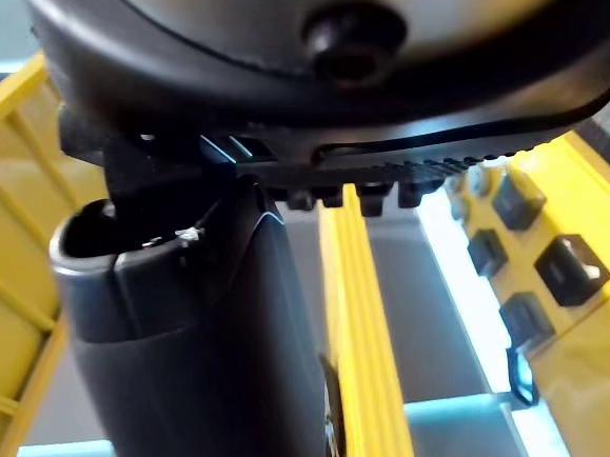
Range to pixel column 240, row 274?
(A) 13.3 centimeters
(B) 29.0 centimeters
(C) 63.2 centimeters
(D) 6.1 centimeters
D
Camera-to-pixel column 307, row 333 range?
(A) 4.5 centimeters
(B) 8.9 centimeters
(C) 2.2 centimeters
(D) 1.1 centimeters
B
distance camera pixel column 290, row 150
(A) 10.5 centimeters
(B) 6.5 centimeters
B
Find the distance between pixel column 297, row 415 and the camera.
(A) 1.0 centimeters
(B) 7.6 centimeters
(C) 2.0 centimeters
(D) 3.9 centimeters
B
Estimate depth: pixel column 201, row 451.
(A) 6.2 centimeters
(B) 3.9 centimeters
A
Judge whether pixel column 318, row 400 lies more than 7 centimeters away from the camera.
(A) Yes
(B) No
A
